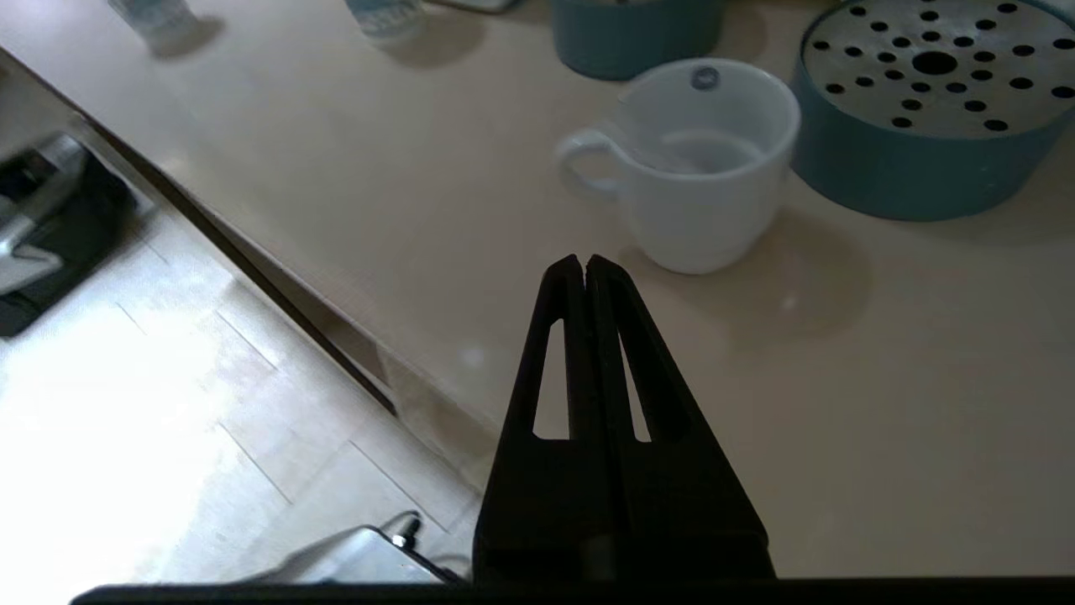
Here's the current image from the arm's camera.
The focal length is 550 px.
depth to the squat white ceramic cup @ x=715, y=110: 0.248 meters
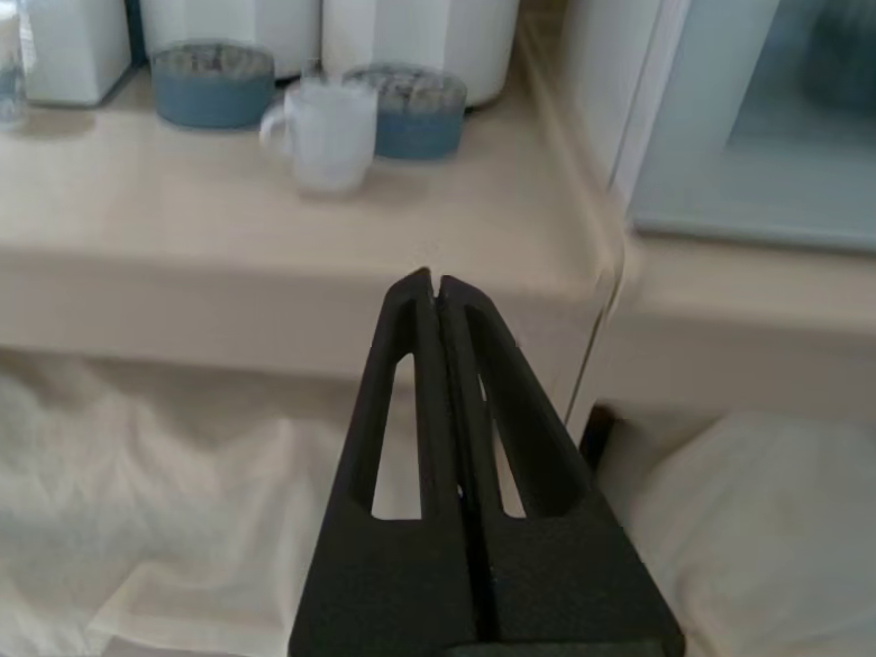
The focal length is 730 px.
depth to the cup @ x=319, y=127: 0.560 meters
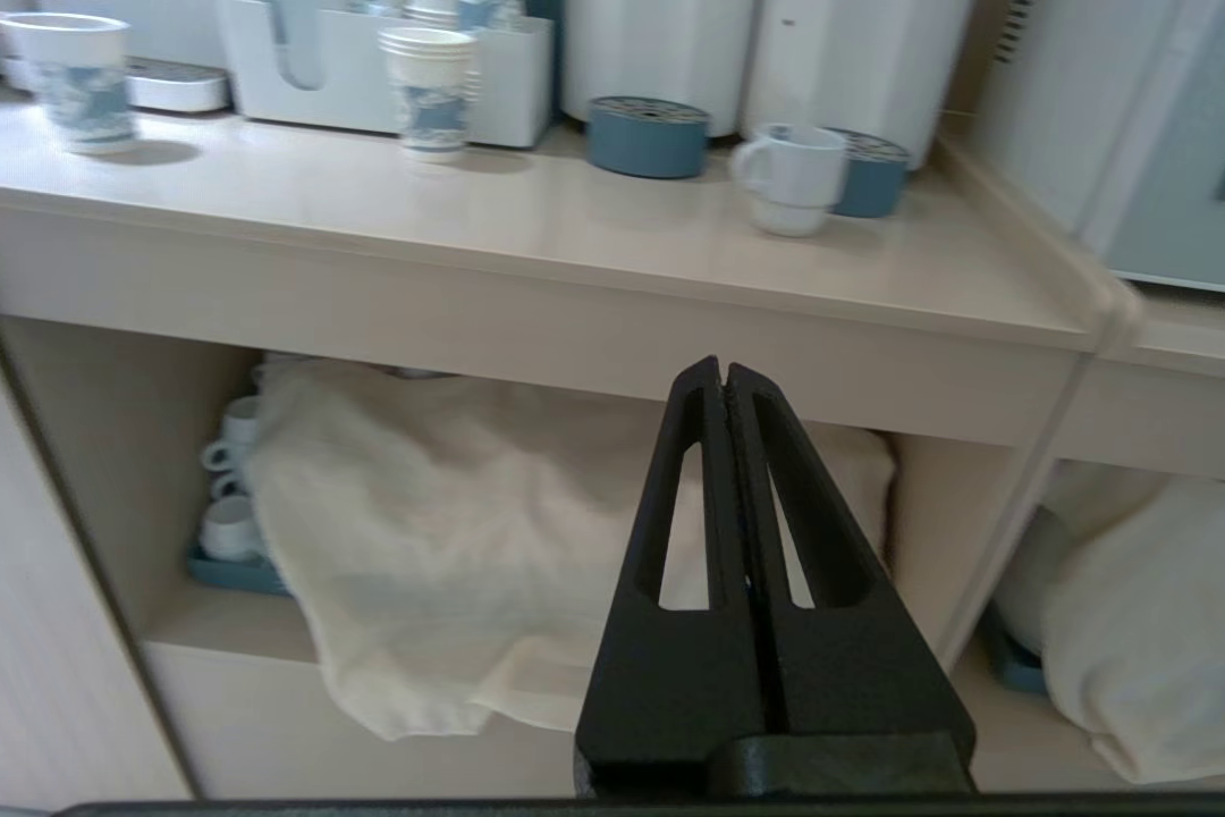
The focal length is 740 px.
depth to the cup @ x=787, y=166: 0.555 meters
